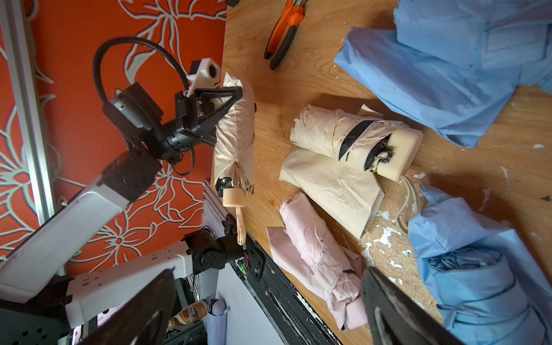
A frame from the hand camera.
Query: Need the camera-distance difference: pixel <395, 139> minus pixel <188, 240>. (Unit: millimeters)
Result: -235
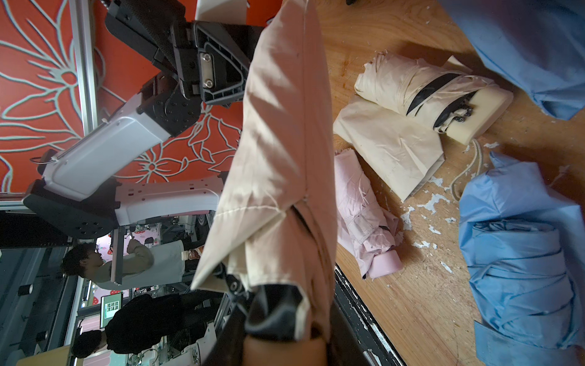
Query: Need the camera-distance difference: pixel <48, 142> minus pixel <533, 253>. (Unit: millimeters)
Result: 350
